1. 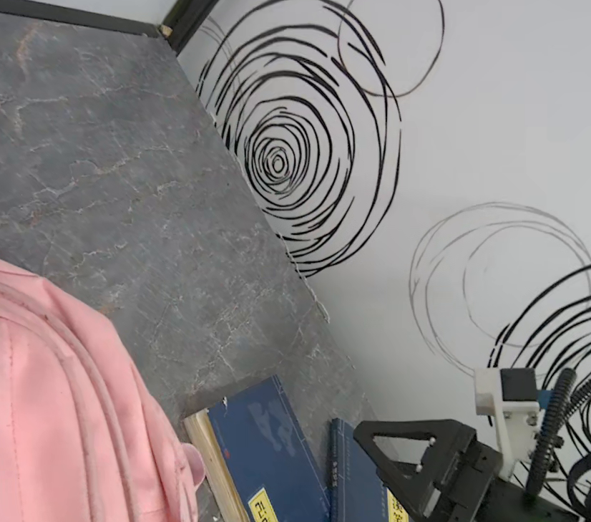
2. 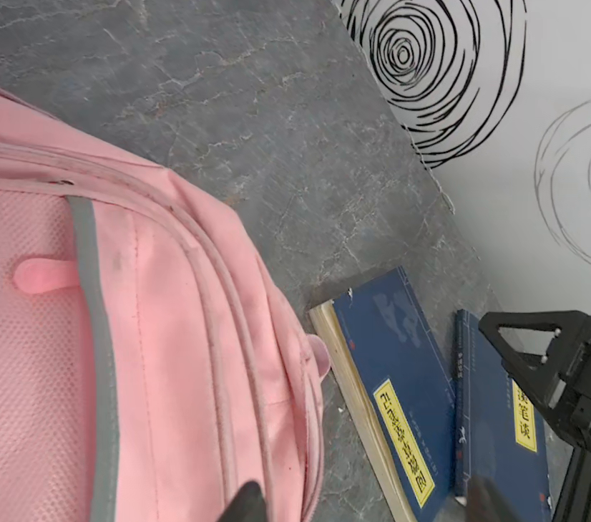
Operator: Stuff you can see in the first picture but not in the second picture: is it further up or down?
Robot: up
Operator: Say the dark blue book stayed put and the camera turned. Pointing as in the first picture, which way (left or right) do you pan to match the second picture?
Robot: left
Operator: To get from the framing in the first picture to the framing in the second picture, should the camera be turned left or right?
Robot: left
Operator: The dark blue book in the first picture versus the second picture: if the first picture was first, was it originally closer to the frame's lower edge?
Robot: yes
